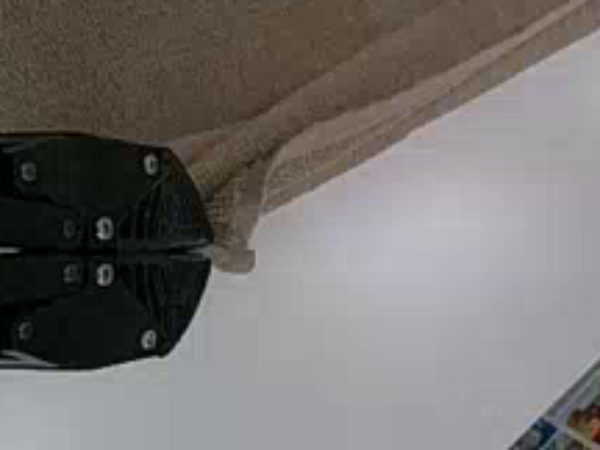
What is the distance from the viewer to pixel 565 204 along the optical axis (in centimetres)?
49.7

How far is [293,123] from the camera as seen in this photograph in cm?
30.5

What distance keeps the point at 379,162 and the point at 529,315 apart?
0.24m

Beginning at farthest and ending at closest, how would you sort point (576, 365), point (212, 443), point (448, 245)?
point (576, 365)
point (448, 245)
point (212, 443)

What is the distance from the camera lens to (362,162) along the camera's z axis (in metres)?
0.36

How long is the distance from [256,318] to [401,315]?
4.63 inches

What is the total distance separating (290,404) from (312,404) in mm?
18

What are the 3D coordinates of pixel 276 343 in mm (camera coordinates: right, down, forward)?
(-13, 71, 369)

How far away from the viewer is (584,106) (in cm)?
47.3

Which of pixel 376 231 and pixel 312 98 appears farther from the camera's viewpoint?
pixel 376 231

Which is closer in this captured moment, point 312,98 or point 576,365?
point 312,98

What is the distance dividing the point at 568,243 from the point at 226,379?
0.33m

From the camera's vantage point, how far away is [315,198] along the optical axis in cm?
35.4

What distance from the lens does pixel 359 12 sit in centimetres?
32.7

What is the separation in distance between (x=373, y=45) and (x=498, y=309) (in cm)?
26.2

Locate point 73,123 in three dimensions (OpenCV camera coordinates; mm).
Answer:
(-85, -39, 254)

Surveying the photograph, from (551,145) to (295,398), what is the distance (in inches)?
10.98

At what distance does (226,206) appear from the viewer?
272 millimetres

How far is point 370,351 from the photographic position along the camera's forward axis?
0.42m

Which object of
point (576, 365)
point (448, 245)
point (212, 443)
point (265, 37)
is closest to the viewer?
point (265, 37)

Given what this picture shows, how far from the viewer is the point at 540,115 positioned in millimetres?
444

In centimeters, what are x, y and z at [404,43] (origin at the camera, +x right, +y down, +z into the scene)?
(5.9, -10.3, 34.0)

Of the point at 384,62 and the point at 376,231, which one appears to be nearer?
the point at 384,62
